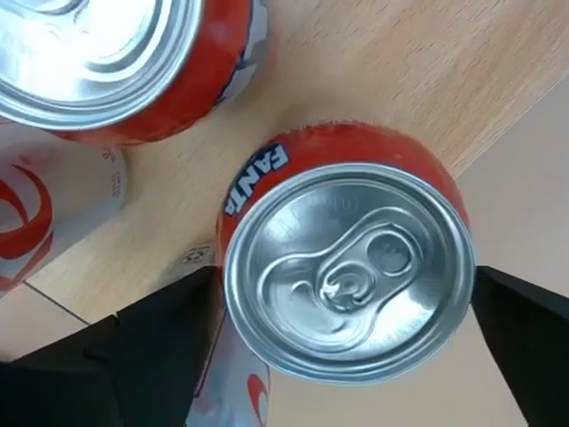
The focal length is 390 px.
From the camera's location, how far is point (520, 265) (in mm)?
270

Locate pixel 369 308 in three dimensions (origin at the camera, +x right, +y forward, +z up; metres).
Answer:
(0.021, 0.091, -0.023)

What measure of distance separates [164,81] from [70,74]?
16 millimetres

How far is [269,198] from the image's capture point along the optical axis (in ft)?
0.28

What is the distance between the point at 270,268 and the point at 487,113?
0.535 ft

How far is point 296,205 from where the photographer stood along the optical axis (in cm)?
8.6

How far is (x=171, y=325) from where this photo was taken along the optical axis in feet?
0.26

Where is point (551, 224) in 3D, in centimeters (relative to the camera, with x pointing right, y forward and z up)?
(18.8, 25.6, -0.8)

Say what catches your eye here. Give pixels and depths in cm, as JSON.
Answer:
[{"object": "Fanta can", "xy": [341, 273], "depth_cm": 8.8}, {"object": "shelf board", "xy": [426, 71], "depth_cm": 18.3}]

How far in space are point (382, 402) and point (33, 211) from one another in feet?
1.00

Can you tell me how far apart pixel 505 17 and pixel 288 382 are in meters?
0.29

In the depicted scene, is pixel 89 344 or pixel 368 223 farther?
pixel 368 223

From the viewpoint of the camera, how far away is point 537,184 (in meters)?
0.24

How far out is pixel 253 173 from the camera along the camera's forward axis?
98 mm

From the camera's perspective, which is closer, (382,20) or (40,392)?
(40,392)

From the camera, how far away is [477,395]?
32.1 cm

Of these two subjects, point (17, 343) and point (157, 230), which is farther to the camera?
point (17, 343)

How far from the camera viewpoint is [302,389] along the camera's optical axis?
12.54 inches
